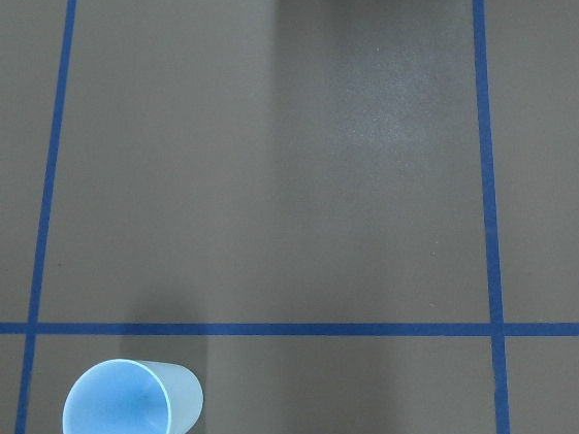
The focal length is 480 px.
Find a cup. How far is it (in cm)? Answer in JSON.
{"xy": [129, 409], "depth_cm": 38.6}
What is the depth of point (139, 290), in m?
0.418
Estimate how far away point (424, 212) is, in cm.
39.9
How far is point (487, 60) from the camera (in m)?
0.416
